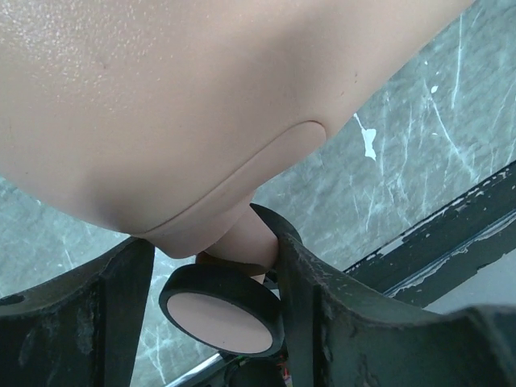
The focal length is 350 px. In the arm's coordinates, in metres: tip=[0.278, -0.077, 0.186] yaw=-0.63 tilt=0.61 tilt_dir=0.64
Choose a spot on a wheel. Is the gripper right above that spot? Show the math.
Wheel: pixel (221, 310)
Going straight down, the gripper lands at: (213, 236)
Offset right in the image ≈ 0.001 m
Offset up in the image ≈ -0.025 m
Image right, in the arm's axes = (cos(yaw), sin(yaw)) = (cos(-0.63), sin(-0.63)) = (0.808, -0.589)
Image up, in the arm's axes = (-sin(yaw), cos(yaw)) = (0.589, 0.808)
Move = offset right × image right + offset up × image up = 0.001 × (0.808, -0.589) + (-0.025) × (0.589, 0.808) = (-0.014, -0.021) m
Target = tip + move = (0.278, -0.077) + (-0.014, -0.021) = (0.264, -0.098) m
Length of the move = √((-0.014)² + (-0.021)²) = 0.025 m
Lined up (within 0.02 m)? 0.025 ≥ 0.02, so no
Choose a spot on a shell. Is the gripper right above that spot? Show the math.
Shell: pixel (129, 106)
Going straight down, the gripper lands at: (213, 236)
Offset right in the image ≈ -0.028 m
Offset up in the image ≈ 0.057 m
Image right, in the arm's axes = (cos(yaw), sin(yaw)) = (cos(-0.63), sin(-0.63)) = (0.808, -0.589)
Image up, in the arm's axes = (-sin(yaw), cos(yaw)) = (0.589, 0.808)
Move = offset right × image right + offset up × image up = -0.028 × (0.808, -0.589) + 0.057 × (0.589, 0.808) = (0.011, 0.063) m
Target = tip + move = (0.278, -0.077) + (0.011, 0.063) = (0.289, -0.014) m
Length of the move = √(0.011² + 0.063²) = 0.064 m
Lined up (within 0.02 m)? 0.064 ≥ 0.02, so no
